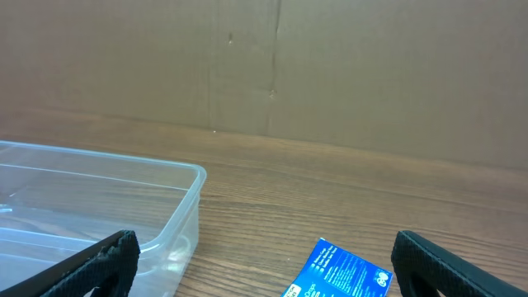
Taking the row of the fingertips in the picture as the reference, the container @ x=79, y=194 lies above it.
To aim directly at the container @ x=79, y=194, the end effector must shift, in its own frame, down.
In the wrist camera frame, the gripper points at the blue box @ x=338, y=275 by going down.
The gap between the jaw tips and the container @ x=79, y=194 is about 36.1 centimetres.
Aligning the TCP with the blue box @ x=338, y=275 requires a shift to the right.
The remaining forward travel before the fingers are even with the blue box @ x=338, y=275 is 11.8 centimetres.
